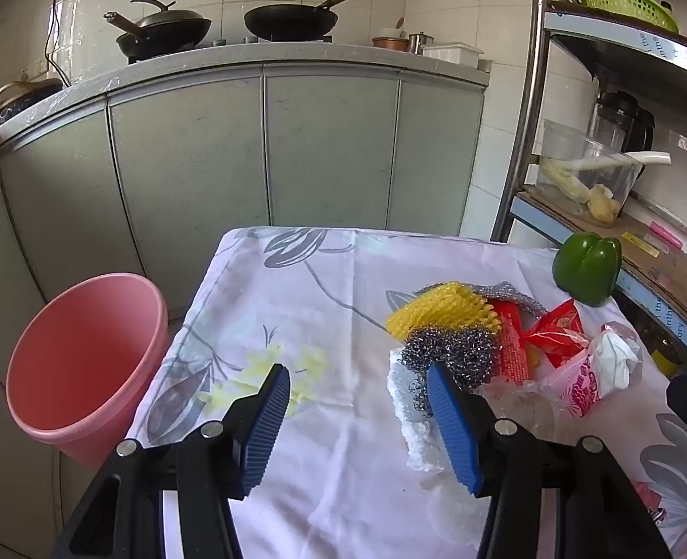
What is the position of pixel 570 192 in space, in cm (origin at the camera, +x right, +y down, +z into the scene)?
(44.6, -18.0, 47.3)

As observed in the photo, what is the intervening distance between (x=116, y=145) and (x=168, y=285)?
43.1cm

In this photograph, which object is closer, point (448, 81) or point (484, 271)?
point (484, 271)

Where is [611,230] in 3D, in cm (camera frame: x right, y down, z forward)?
(50.6, -10.1, 41.7)

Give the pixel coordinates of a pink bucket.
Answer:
(82, 362)

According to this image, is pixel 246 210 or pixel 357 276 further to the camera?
pixel 246 210

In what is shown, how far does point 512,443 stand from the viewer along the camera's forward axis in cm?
6.3

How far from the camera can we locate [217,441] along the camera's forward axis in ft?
0.226

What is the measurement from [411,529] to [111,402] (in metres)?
0.226

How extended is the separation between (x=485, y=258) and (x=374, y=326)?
18.3cm

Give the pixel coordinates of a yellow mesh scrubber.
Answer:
[439, 310]

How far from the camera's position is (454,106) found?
0.878 m

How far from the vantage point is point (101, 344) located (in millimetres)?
320

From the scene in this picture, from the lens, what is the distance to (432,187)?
1041 mm

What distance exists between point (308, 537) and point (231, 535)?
12.6 centimetres

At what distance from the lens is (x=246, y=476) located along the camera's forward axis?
6.6cm

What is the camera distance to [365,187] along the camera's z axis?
3.056ft

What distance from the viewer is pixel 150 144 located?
1.936 feet

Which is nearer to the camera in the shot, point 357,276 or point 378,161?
point 357,276

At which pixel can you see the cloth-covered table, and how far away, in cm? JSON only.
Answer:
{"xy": [323, 453], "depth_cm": 17.6}
